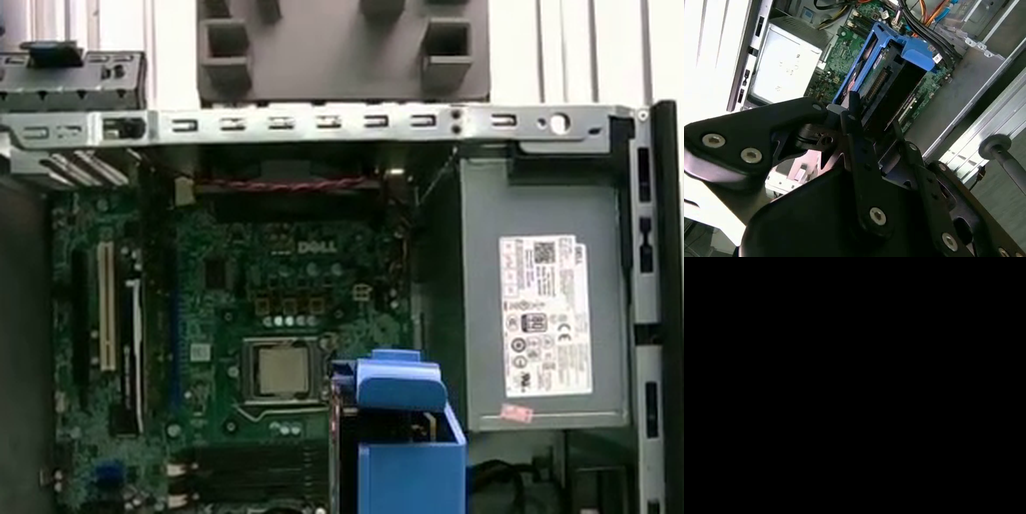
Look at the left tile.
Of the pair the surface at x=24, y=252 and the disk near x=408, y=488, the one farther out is the surface at x=24, y=252.
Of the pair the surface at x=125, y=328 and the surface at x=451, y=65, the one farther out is the surface at x=451, y=65.
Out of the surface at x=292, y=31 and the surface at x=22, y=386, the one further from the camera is the surface at x=292, y=31.
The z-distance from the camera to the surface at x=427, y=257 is 45.0 cm.
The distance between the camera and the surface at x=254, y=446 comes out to 45.5 cm.
